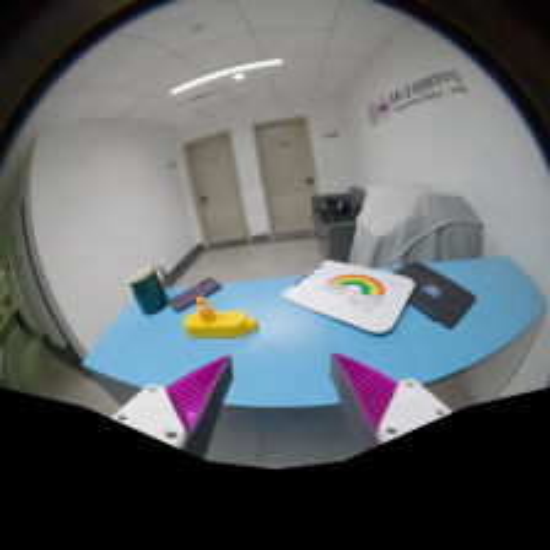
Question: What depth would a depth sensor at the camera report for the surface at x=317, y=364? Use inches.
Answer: 13 inches.

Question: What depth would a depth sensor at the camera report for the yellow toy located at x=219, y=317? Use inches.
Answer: 18 inches.

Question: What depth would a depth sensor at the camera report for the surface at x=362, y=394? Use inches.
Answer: 4 inches.

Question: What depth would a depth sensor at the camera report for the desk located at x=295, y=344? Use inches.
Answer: 15 inches.

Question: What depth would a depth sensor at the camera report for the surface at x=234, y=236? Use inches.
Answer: 155 inches.

